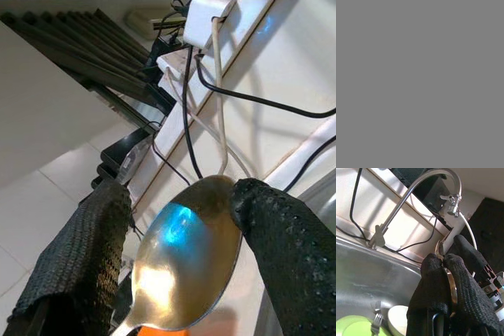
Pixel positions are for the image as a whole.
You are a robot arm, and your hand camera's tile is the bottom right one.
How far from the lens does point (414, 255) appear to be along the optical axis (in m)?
0.792

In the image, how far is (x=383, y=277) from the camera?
0.563 meters

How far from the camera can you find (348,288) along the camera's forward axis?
480 mm

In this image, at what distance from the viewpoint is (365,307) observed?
521 mm

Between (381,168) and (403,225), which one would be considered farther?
(403,225)

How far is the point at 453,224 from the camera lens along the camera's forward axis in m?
0.783

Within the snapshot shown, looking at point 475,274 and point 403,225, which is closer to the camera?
point 475,274

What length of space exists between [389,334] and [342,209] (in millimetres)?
410

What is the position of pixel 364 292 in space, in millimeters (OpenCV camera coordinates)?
(-192, 141, 530)

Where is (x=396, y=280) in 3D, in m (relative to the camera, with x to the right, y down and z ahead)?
(-0.092, 0.114, 0.606)

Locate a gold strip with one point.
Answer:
[453,288]

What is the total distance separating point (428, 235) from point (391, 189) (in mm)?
320

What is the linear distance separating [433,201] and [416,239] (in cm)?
19.8

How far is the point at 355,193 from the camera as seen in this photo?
1.298 ft

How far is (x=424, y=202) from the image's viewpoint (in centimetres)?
68.7

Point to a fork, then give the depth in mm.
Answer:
(376, 321), 469 mm

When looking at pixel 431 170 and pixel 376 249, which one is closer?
pixel 431 170

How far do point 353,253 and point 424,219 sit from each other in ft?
1.203

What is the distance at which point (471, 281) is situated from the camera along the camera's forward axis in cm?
6.5
